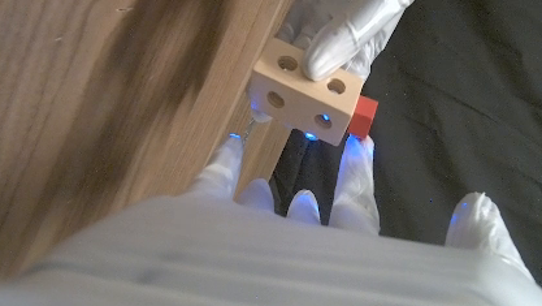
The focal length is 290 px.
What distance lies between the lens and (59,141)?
0.214 metres

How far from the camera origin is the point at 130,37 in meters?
0.228

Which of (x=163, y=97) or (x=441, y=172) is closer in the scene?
(x=163, y=97)

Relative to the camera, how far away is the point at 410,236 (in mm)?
638

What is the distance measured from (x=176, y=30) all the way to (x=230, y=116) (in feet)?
0.500

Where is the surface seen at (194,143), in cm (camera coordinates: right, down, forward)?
(-8.2, -0.8, 35.3)

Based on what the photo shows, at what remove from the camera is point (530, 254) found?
22.68 inches

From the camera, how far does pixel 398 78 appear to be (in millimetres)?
689

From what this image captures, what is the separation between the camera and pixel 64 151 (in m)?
0.220

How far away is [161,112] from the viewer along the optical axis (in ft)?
0.939

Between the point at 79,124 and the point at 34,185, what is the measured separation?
0.043m

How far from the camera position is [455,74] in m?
0.662

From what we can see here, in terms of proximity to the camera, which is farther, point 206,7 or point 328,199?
point 328,199

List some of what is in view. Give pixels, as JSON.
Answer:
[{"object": "holed block", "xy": [299, 89]}]

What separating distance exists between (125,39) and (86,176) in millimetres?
96

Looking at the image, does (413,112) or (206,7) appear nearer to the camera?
(206,7)

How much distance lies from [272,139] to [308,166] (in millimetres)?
145

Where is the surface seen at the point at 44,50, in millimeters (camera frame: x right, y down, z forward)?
(-117, -50, 185)
